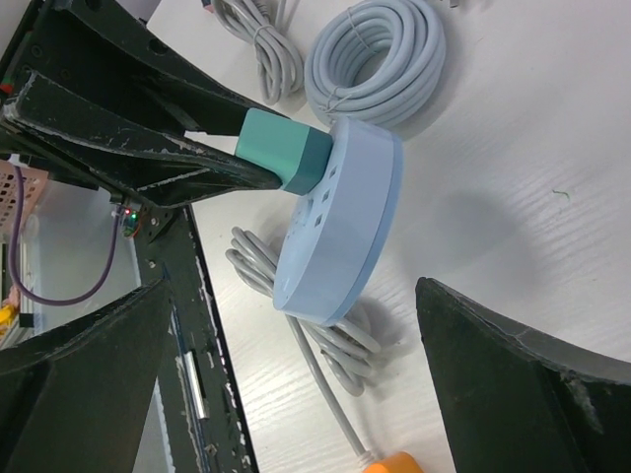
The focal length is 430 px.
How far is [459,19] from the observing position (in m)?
0.307

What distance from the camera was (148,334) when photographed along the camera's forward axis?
4.88 inches

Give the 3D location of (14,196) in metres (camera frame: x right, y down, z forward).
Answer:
(-0.623, -0.083, 0.846)

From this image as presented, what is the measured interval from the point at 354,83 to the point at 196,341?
0.980 ft

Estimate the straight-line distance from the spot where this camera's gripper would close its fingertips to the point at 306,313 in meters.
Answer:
0.051

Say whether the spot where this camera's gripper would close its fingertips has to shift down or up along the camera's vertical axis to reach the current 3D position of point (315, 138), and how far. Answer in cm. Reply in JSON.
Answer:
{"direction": "up", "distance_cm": 6.6}

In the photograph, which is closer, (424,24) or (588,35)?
(588,35)

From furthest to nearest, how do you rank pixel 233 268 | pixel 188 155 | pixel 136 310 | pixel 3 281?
pixel 3 281 → pixel 233 268 → pixel 188 155 → pixel 136 310

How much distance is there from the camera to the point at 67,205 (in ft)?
2.501

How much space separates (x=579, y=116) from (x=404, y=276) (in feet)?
0.461

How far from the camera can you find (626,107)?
234mm

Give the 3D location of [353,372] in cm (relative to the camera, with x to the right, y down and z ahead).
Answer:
(2.5, 9.1, 28.5)

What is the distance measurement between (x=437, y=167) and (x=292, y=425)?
231 mm

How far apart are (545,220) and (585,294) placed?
1.79 inches

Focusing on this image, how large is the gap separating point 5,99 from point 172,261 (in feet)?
1.096

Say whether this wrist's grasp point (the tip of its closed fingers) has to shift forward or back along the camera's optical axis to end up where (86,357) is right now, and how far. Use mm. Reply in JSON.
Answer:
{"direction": "back", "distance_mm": 62}

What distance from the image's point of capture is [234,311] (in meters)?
0.414

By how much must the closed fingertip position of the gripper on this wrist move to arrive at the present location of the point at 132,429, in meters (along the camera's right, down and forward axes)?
(-0.041, 0.035, -0.037)

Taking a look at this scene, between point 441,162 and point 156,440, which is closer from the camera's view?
point 441,162

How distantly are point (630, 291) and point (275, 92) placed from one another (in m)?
0.306

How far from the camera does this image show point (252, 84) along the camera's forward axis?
458 millimetres

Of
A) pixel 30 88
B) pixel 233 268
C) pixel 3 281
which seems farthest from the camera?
pixel 3 281

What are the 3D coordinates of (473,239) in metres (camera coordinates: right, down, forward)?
(0.100, 0.002, 0.274)

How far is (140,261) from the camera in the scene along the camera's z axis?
0.543 meters

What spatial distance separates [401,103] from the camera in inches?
12.02

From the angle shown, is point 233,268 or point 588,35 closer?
point 588,35

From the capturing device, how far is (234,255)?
0.367 metres
